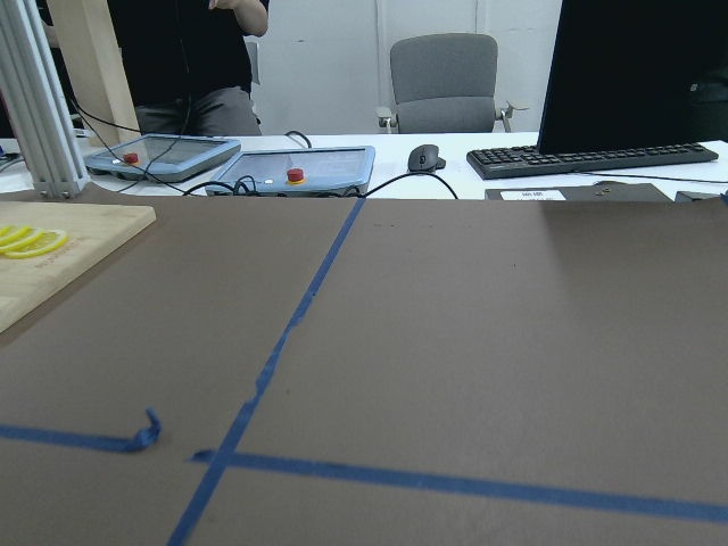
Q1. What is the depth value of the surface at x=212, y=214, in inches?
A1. Its depth is about 24.7 inches.

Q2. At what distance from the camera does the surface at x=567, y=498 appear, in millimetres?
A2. I'd estimate 267 millimetres.

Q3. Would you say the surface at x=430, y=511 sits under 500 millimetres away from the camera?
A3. yes

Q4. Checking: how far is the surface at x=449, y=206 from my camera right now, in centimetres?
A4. 60.7 centimetres, roughly.

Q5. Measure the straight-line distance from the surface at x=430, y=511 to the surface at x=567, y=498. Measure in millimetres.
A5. Roughly 70 millimetres in a straight line.

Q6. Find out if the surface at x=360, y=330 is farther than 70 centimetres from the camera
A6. no

